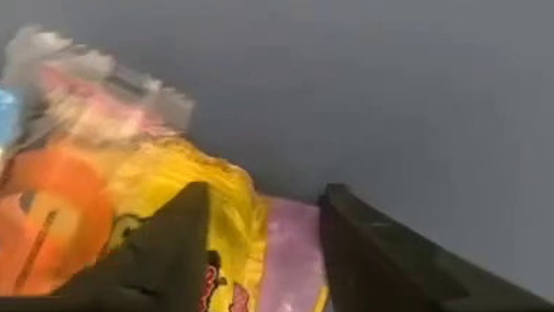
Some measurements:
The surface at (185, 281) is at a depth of 7.2 centimetres.
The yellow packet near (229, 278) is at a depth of 9.9 centimetres.
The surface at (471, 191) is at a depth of 11.4 centimetres.
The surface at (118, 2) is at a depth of 9.4 centimetres.
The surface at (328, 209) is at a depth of 9.8 centimetres.
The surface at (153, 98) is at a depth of 9.9 centimetres.
